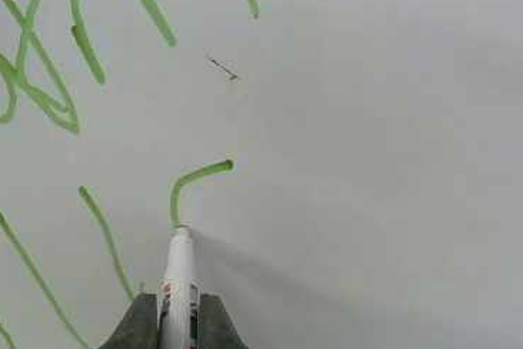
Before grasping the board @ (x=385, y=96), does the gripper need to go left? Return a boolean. False
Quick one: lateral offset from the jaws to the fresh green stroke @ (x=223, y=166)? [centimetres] Right: 1.2 centimetres.
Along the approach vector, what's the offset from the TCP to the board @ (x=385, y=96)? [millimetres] 54 millimetres.
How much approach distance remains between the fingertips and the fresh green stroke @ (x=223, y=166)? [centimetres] 5.0 centimetres.
